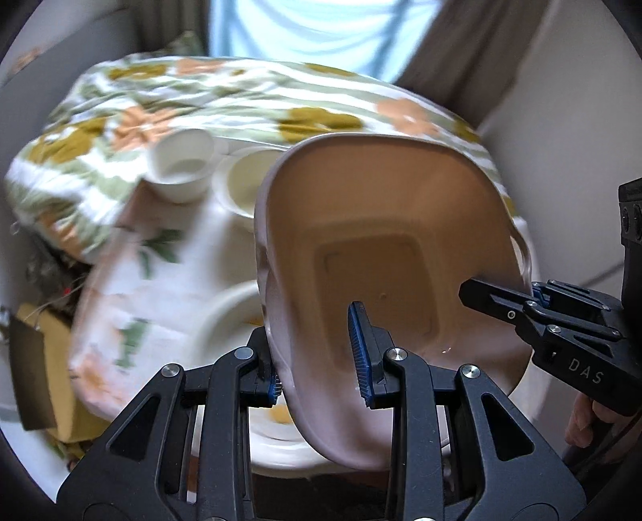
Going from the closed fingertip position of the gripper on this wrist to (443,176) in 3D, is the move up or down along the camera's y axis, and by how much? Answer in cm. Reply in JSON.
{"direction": "up", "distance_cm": 8.2}

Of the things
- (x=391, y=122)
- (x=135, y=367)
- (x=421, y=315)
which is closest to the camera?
(x=421, y=315)

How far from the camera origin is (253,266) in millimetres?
283

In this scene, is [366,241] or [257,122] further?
[257,122]

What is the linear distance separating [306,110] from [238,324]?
77.0 cm

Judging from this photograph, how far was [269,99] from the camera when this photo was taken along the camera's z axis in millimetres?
770

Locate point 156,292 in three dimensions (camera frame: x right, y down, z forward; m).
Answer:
(-0.192, 0.054, 0.238)

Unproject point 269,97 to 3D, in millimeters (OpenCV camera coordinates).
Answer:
(-190, -548, 774)

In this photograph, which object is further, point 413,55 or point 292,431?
point 413,55

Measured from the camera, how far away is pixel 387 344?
0.085 m

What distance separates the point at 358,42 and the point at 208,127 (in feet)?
3.307

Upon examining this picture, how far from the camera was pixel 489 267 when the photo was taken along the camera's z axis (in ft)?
0.460

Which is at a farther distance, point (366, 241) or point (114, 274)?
point (114, 274)

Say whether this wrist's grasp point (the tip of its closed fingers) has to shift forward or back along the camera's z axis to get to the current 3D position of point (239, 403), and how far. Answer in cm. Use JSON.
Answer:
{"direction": "back", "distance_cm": 7.2}

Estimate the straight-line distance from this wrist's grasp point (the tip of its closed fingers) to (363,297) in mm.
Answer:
38

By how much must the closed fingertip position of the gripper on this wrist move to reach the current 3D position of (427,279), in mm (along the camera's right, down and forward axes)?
(77, -11, 33)

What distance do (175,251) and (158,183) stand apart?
0.286 ft

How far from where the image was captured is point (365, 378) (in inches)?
2.82

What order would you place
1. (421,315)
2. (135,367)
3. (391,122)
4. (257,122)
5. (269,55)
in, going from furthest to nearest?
(269,55)
(391,122)
(257,122)
(135,367)
(421,315)

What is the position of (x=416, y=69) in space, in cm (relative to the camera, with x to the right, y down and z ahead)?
(52.5, -96.9, 101.7)

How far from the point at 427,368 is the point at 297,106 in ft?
2.939

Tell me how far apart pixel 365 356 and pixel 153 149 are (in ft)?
1.189

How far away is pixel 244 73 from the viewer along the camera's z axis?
2.593ft

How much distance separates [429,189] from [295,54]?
136.3 cm

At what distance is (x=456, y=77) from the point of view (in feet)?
3.236

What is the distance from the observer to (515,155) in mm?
883

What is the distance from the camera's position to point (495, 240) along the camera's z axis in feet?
0.455
